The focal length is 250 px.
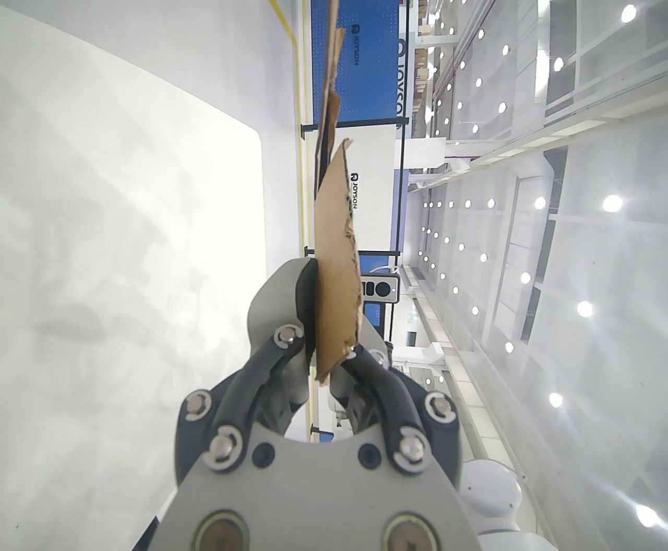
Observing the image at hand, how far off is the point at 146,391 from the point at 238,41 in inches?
80.64

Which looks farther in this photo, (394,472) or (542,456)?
(542,456)

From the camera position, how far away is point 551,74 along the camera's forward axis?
3.72m

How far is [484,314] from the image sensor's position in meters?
5.62

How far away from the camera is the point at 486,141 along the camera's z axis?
15.333 ft

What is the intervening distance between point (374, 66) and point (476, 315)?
5731 millimetres

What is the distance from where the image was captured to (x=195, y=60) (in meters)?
1.16

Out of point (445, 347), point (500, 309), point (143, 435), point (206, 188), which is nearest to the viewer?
point (143, 435)

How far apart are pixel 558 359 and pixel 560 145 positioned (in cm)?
348.2

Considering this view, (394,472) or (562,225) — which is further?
(562,225)

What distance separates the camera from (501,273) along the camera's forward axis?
513.2 centimetres

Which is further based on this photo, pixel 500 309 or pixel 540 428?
pixel 500 309

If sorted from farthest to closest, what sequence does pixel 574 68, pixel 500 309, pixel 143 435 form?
pixel 500 309
pixel 574 68
pixel 143 435

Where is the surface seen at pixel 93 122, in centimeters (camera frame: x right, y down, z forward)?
(-22.5, -15.7, 23.0)

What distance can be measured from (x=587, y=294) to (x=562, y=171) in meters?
2.07

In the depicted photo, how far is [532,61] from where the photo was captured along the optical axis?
3896mm

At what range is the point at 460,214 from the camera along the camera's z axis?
6.66 metres

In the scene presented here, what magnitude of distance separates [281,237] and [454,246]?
604.6 cm

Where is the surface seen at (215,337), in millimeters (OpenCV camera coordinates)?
(-199, 110, 476)

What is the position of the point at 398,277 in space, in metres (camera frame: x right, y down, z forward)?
(0.094, -0.002, 0.296)

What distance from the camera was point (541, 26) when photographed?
356.8 cm

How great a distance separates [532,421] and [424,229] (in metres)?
5.14

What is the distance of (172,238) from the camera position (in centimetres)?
35.2
